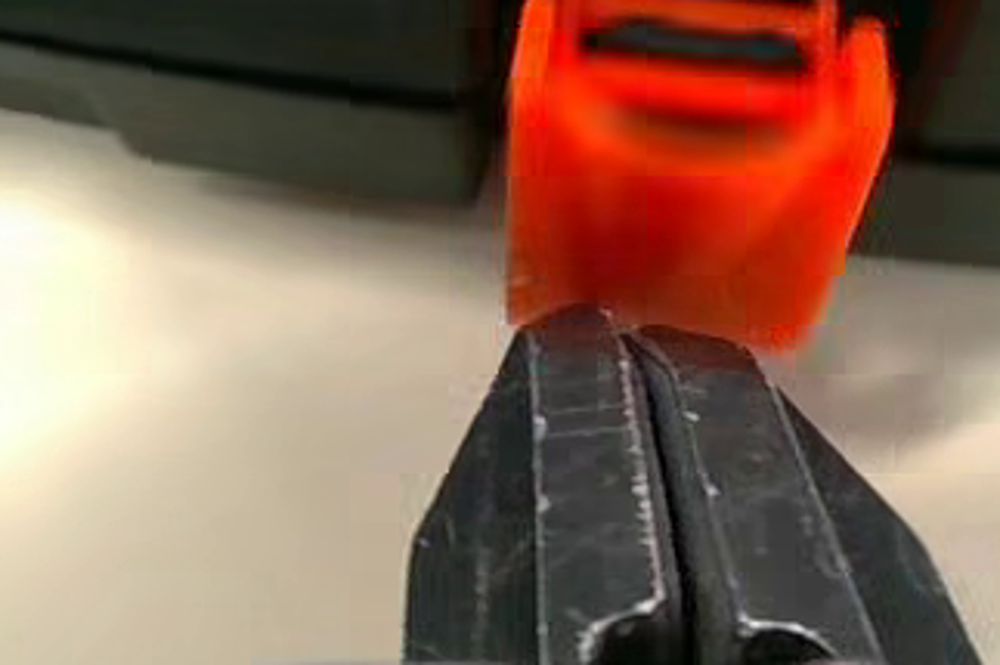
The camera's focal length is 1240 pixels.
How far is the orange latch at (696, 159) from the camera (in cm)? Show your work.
Physical span ≈ 2.8 cm
Opposite edges: (513, 143), (873, 176)
Span in the image = √((873 − 513)² + (176 − 143)²) = 362 px
Distance = focal length × physical span ÷ span in the image = 1240 × 2.8 ÷ 362 = 9.6 cm
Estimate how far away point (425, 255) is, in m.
0.134
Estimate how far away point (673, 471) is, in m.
0.073
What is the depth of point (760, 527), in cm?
6.7
